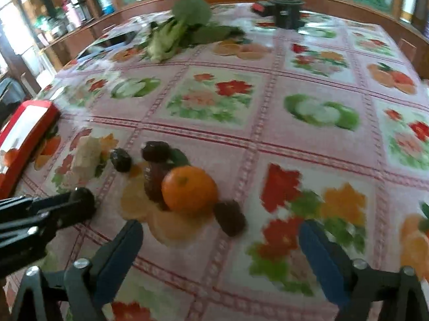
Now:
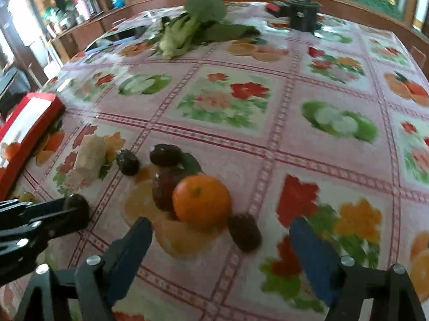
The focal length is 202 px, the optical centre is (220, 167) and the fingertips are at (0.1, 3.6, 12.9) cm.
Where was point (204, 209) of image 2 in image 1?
[191, 197]
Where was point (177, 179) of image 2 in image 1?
[166, 171]
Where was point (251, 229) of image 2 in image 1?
[236, 214]
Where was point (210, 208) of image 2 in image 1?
[197, 197]
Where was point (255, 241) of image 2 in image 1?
[240, 226]
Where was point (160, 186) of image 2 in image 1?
[151, 180]
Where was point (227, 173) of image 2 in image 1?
[213, 165]
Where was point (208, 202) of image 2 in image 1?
[194, 190]
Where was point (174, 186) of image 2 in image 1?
[163, 177]
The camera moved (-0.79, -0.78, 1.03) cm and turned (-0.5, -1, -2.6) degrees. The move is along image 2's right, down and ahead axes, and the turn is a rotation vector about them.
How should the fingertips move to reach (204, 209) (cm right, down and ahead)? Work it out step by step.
Same point in image 1: (191, 197)
Lens distortion: small
With the camera's turn undone = (191, 197) rotated by (0.5, 1, 2.6) degrees = (193, 194)
Disparity in y = 194 - 209 = -15 px
Pixels from centre = 194 - 167 = 27 px
Depth = (focal length * move down - pixels from centre * move ahead) / disparity = (202 * (-0.78) - 27 * 1.03) / (-15) = (-157.56 - 27.81) / (-15) = -185.37 / (-15) = 12.4 cm
Right of the camera = (x - centre x) * depth / focal length = (204 - 220) * 12.4 / 202 = -1.0 cm
Down from the camera = (y - centre y) * depth / focal length = (209 - 167) * 12.4 / 202 = 2.6 cm
From the fingertips = (right, down, depth) - fingertips = (-1.0, 2.6, 12.4) - (0.1, 3.6, 12.9) = (-1.1, -1.0, -0.5) cm
Would the fingertips close on that exact spot? maybe
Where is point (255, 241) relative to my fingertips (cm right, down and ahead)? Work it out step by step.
Same point in image 1: (240, 226)
Lens distortion: too large to triangulate
Estimated depth ≈ 11.5 cm
Right of the camera ≈ 2.1 cm
Down from the camera ≈ 4.5 cm
From the fingertips = (right, down, depth) - fingertips = (2.1, 4.5, 11.5) - (0.1, 3.6, 12.9) = (2.0, 0.9, -1.4) cm
Would the fingertips close on that exact spot? yes
